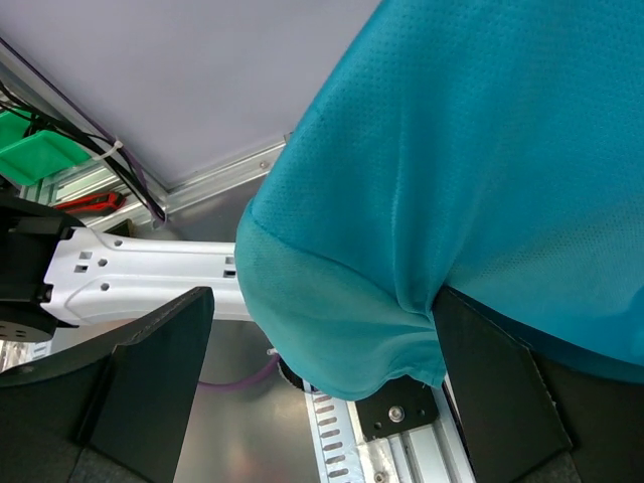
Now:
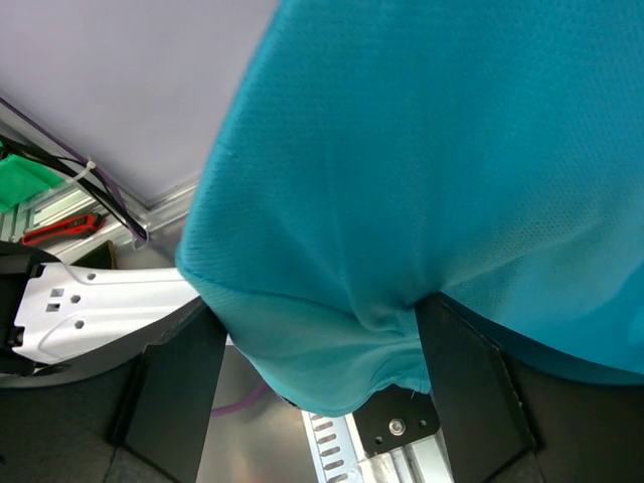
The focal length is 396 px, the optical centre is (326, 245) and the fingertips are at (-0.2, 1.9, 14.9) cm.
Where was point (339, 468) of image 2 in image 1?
[338, 449]
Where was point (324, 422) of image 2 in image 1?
[326, 405]
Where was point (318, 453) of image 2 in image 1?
[318, 434]
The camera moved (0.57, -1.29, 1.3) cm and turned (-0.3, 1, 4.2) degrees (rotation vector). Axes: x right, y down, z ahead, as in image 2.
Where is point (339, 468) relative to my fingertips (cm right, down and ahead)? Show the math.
In image 1: (338, 449)
Lens distortion: small
With the camera's turn undone = (338, 449) rotated by (0.3, -1, -4.2) degrees = (346, 445)
Parallax in y = 445 - 468 = -23 px
Pixels from centre = 445 - 245 = 200 px
Depth = (focal length * move down - pixels from centre * move ahead) / parallax = (396 * (-1.29) - 200 * 1.3) / (-23) = (-510.84 - 260) / (-23) = -770.84 / (-23) = 33.5 cm
Right of the camera ≈ 1.2 cm
Down from the camera ≈ 19.1 cm
Offset = (right, down, depth) - fingertips = (1.2, 19.1, 33.5) - (-0.2, 1.9, 14.9) = (1.4, 17.2, 18.6) cm
Would closing now pinch that exact spot? no
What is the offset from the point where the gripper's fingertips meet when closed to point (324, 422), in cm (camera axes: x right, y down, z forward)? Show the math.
In image 1: (326, 405)
Lens distortion: small
With the camera's turn undone = (326, 405) rotated by (0.3, -1, -4.2) degrees = (331, 402)
Parallax in y = 402 - 422 = -20 px
Pixels from centre = 402 - 245 = 157 px
Depth = (focal length * move down - pixels from centre * move ahead) / parallax = (396 * (-1.29) - 157 * 1.3) / (-20) = (-510.84 - 204.1) / (-20) = -714.94 / (-20) = 35.7 cm
Right of the camera = (x - centre x) * depth / focal length = (324 - 326) * 35.7 / 396 = -0.2 cm
Down from the camera = (y - centre y) * depth / focal length = (422 - 245) * 35.7 / 396 = 16.0 cm
Offset = (right, down, depth) - fingertips = (-0.2, 16.0, 35.7) - (-0.2, 1.9, 14.9) = (0.0, 14.1, 20.8) cm
Would closing now pinch that exact spot? no
